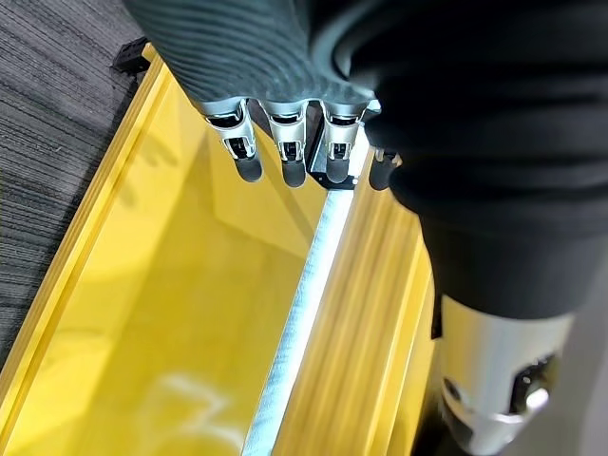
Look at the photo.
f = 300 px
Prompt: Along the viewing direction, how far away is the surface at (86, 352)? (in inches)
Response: 10.9

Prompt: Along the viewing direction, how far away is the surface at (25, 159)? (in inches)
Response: 15.4

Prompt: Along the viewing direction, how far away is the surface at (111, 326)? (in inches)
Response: 11.5

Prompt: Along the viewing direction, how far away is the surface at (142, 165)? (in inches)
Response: 12.0

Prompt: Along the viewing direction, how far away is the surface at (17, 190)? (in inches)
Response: 15.2

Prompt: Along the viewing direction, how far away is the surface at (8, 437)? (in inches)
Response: 9.2

